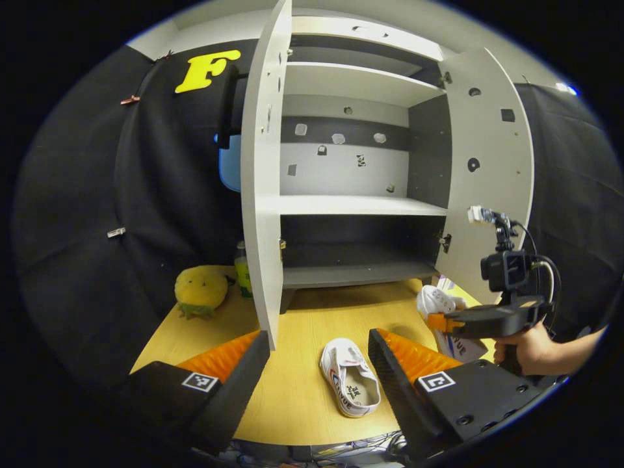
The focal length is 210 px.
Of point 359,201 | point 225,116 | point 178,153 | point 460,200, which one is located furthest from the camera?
point 178,153

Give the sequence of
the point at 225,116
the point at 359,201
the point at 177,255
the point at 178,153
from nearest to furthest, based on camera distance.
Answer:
the point at 225,116, the point at 359,201, the point at 178,153, the point at 177,255

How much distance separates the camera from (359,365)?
315 mm

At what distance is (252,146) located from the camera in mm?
189

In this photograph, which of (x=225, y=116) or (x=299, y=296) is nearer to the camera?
(x=225, y=116)

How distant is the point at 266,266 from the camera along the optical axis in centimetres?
27.5

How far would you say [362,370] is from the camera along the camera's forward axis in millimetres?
309

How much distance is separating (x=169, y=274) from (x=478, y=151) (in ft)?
4.201

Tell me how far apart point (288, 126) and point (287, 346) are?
2.444 ft

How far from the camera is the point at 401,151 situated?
69.4 cm

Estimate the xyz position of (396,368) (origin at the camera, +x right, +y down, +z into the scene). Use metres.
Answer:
(0.047, 0.085, 0.086)

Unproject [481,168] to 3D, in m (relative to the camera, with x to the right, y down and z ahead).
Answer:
(0.385, -0.171, 0.332)

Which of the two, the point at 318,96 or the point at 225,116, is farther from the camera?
the point at 318,96

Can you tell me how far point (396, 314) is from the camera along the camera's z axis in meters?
0.525

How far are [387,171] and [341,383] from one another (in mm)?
756

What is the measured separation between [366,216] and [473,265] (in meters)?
0.449

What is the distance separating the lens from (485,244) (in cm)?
34.1

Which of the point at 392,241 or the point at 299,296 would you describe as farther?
the point at 392,241

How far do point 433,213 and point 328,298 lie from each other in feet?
1.392

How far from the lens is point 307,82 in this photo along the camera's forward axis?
19.01 inches

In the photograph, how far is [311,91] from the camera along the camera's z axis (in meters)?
0.554

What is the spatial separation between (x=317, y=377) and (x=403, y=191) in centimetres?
76.3

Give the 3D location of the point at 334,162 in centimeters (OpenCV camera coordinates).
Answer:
(7.7, -28.2, 68.5)
